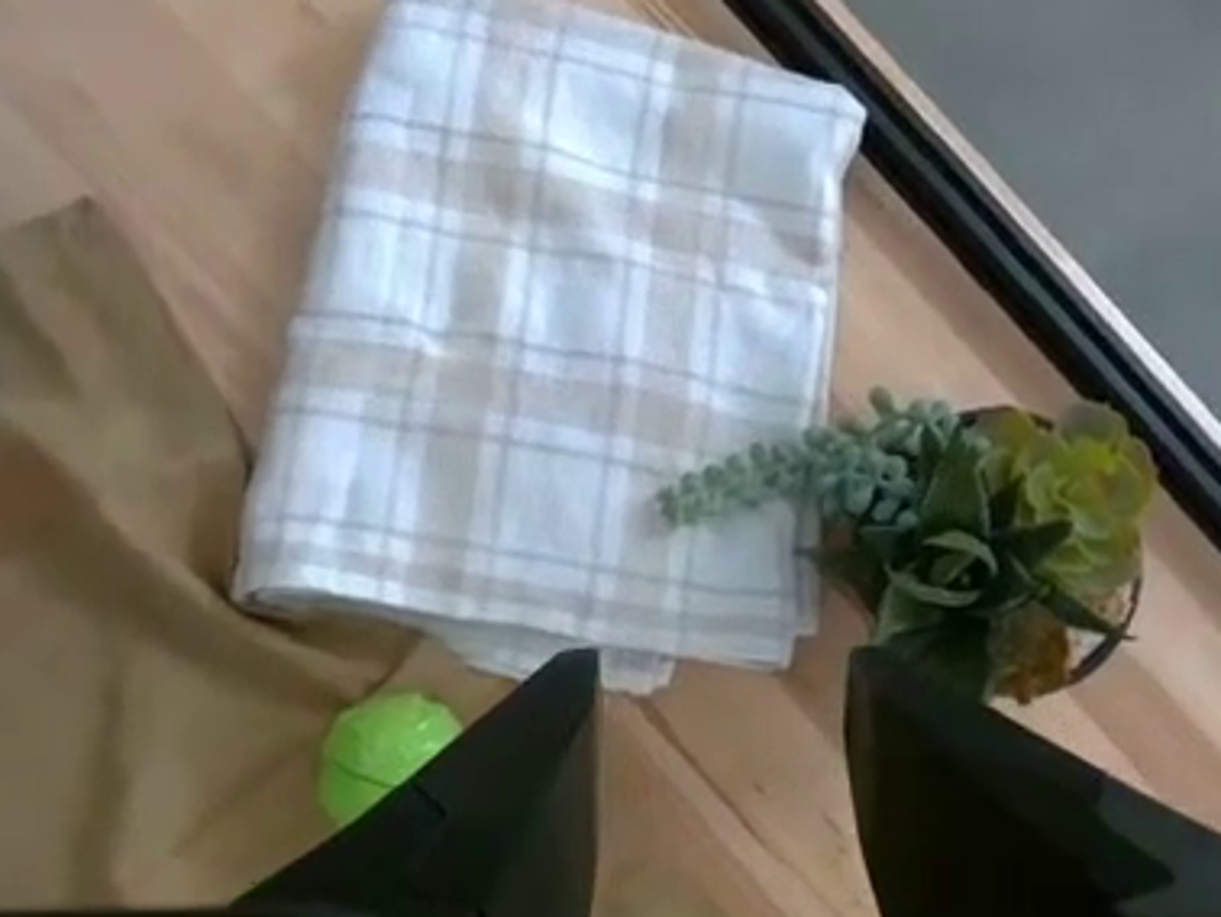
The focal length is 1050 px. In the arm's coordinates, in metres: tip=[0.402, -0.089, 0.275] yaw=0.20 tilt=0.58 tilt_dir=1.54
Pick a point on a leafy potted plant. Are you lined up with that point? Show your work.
Leafy potted plant: at (1006, 527)
Spot straight below the gripper: (548, 713)
Error right in the picture ≈ 0.139 m
Error up in the picture ≈ 0.057 m
Picture right, in the arm's axes = (cos(yaw), sin(yaw)) = (cos(0.20), sin(0.20)) = (0.980, 0.199)
Picture up, in the arm's axes = (-sin(yaw), cos(yaw)) = (-0.199, 0.980)
Move = error right × picture right + error up × picture up = 0.139 × (0.980, 0.199) + 0.057 × (-0.199, 0.980) = (0.125, 0.084) m
New position = tip + move = (0.402, -0.089) + (0.125, 0.084) = (0.527, -0.005) m
Length of the move = √(0.125² + 0.084²) = 0.151 m
Lined up (within 0.02 m)? 0.151 ≥ 0.02, so no
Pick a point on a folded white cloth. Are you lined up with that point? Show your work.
Folded white cloth: at (557, 318)
Spot straight below the gripper: (548, 713)
Error right in the picture ≈ -0.002 m
Error up in the picture ≈ 0.143 m
Picture right, in the arm's axes = (cos(yaw), sin(yaw)) = (cos(0.20), sin(0.20)) = (0.980, 0.199)
Picture up, in the arm's axes = (-sin(yaw), cos(yaw)) = (-0.199, 0.980)
Move = error right × picture right + error up × picture up = -0.002 × (0.980, 0.199) + 0.143 × (-0.199, 0.980) = (-0.030, 0.140) m
New position = tip + move = (0.402, -0.089) + (-0.030, 0.140) = (0.372, 0.051) m
Length of the move = √((-0.030)² + 0.140²) = 0.143 m
Lined up (within 0.02 m)? 0.143 ≥ 0.02, so no
